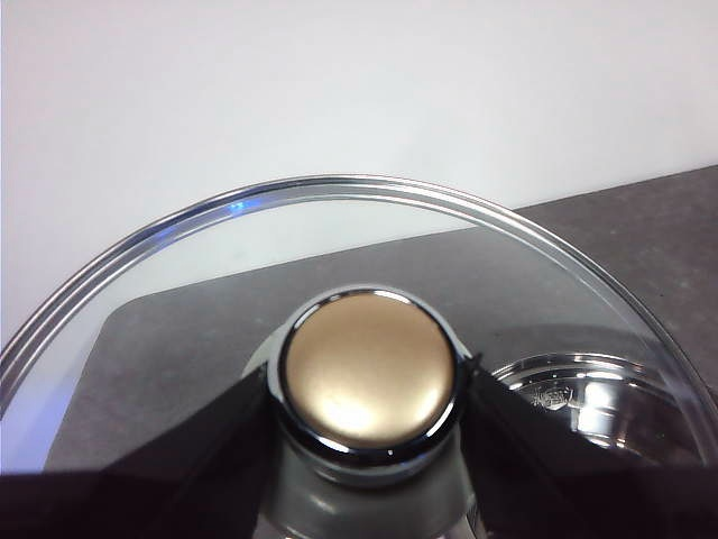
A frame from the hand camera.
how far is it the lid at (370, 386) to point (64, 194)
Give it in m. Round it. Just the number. 0.79
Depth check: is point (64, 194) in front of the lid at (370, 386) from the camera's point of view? No
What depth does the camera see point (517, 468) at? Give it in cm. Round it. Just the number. 9
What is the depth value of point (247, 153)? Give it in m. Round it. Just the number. 0.76
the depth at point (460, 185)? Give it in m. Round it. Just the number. 0.87
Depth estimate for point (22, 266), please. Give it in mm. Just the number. 791
